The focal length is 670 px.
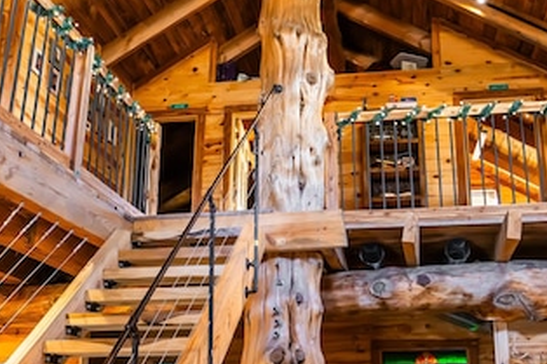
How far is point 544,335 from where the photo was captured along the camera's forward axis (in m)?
5.35

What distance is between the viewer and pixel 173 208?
33.3 feet

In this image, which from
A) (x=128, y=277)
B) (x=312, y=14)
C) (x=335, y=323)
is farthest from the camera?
(x=335, y=323)

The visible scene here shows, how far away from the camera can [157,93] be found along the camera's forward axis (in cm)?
841

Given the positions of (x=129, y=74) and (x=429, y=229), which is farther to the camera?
(x=129, y=74)

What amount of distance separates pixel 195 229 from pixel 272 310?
0.85 meters

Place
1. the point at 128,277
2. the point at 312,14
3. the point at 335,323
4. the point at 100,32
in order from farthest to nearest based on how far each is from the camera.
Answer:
the point at 100,32 → the point at 335,323 → the point at 312,14 → the point at 128,277

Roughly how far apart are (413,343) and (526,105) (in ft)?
9.06

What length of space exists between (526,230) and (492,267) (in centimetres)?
41

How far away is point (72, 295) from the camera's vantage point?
4094 millimetres

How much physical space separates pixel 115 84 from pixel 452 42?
14.1 feet

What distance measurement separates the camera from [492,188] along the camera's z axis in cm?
911

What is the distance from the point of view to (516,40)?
741 centimetres

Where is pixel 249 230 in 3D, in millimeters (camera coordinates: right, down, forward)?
(-143, 313, 4296)

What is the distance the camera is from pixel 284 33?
505cm

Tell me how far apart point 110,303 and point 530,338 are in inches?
134

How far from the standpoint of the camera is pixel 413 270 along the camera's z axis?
5.16 metres

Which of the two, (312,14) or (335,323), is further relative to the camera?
(335,323)

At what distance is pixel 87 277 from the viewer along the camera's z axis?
4.25m

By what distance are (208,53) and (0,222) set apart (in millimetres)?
4843

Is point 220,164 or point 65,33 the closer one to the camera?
point 65,33

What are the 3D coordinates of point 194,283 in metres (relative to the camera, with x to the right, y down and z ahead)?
(-0.52, 0.67, 4.50)

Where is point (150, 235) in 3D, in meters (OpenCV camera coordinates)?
(-0.87, 0.40, 4.94)
